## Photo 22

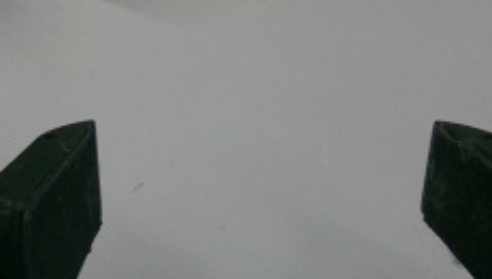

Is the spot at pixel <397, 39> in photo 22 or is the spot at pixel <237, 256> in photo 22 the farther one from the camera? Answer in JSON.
{"result": "spot at pixel <397, 39> in photo 22"}
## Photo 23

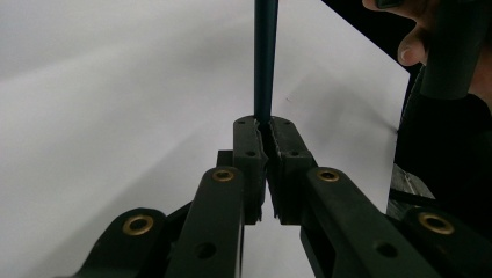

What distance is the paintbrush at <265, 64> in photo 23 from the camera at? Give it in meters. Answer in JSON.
{"result_m": 0.083}
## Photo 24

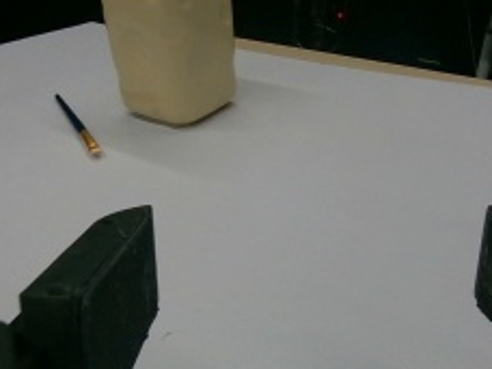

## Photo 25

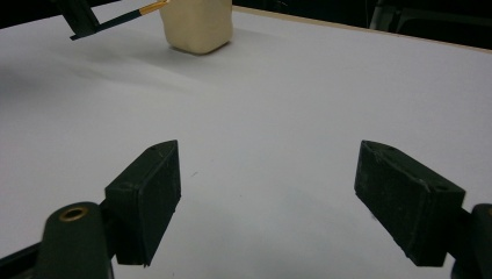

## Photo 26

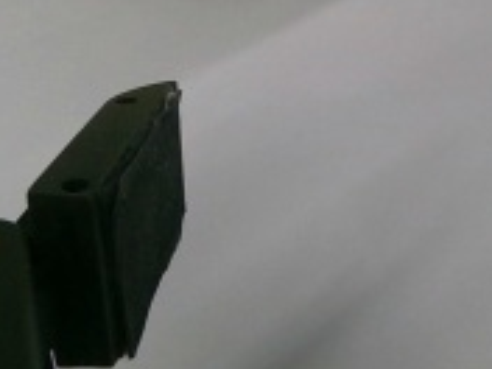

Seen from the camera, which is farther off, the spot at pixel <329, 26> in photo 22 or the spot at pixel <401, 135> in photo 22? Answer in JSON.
{"result": "spot at pixel <329, 26> in photo 22"}
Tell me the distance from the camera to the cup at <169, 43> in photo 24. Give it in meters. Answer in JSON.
{"result_m": 0.358}
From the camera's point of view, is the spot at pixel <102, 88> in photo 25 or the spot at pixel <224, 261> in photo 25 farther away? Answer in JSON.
{"result": "spot at pixel <102, 88> in photo 25"}
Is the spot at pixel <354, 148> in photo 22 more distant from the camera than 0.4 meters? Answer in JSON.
{"result": false}
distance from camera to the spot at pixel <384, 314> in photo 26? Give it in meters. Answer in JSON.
{"result_m": 0.145}
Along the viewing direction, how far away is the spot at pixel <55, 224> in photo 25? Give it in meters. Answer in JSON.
{"result_m": 0.057}
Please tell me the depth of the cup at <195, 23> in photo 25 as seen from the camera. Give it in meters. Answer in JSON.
{"result_m": 0.325}
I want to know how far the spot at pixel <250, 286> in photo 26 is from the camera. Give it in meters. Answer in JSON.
{"result_m": 0.148}
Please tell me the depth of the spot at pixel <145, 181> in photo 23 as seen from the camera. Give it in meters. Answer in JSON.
{"result_m": 0.128}
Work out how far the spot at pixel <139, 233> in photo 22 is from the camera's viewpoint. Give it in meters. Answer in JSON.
{"result_m": 0.180}
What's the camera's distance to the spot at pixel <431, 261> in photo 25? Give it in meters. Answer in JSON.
{"result_m": 0.070}
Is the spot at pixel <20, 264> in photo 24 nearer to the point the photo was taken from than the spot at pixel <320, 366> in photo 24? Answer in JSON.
{"result": false}
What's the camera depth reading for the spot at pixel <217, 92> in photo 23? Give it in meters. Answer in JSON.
{"result_m": 0.189}
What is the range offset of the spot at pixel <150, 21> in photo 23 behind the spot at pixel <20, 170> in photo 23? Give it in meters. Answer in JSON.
{"result_m": 0.090}
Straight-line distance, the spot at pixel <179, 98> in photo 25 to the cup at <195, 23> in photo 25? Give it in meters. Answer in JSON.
{"result_m": 0.114}
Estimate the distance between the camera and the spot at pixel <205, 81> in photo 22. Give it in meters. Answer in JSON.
{"result_m": 0.252}
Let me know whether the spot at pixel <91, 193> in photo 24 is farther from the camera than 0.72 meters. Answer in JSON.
{"result": false}
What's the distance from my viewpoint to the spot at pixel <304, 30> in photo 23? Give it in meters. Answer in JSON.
{"result_m": 0.328}
